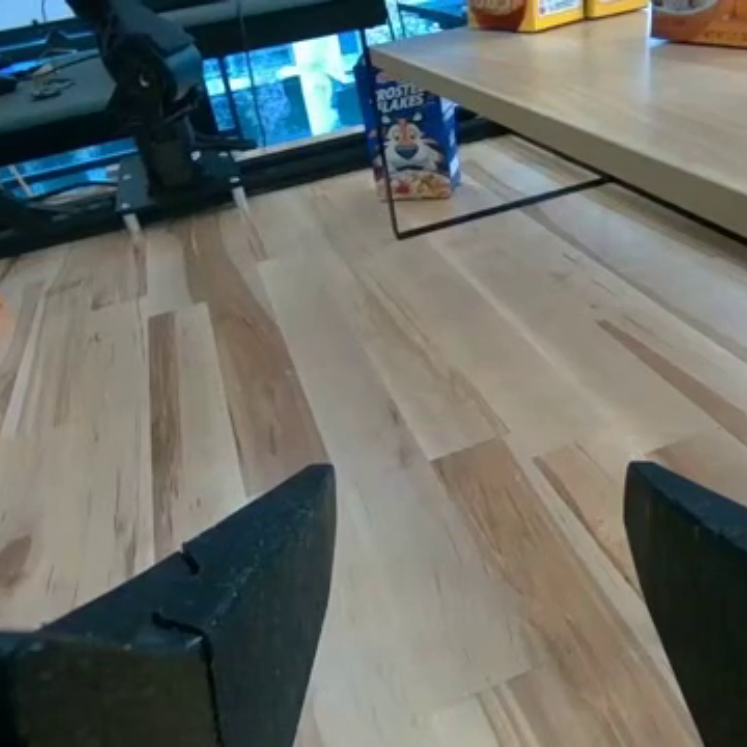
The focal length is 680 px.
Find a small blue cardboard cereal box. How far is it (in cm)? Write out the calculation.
Pixel: (405, 113)
Edge pixels: (366, 133), (455, 126)
Span in pixels = √((455 - 366)² + (133 - 126)²) = 89 px
Real span ≈ 8.0 cm
Distance = focal length · real span / span in pixels = 680 · 8.0 / 89 = 61.1 cm
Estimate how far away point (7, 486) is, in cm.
35.6
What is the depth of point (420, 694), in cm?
23.2
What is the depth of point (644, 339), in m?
0.391
